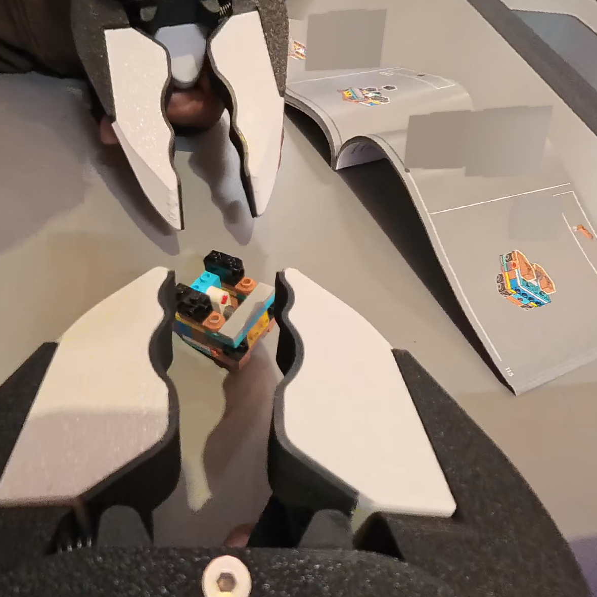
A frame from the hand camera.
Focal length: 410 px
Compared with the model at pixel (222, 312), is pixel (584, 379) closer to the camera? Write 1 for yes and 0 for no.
0
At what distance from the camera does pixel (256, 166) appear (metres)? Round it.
0.19 m
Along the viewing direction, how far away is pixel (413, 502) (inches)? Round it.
3 in
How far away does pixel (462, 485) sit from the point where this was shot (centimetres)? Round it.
7 cm
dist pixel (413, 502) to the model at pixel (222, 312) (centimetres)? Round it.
12 cm
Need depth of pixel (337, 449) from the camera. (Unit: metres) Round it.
0.07 m
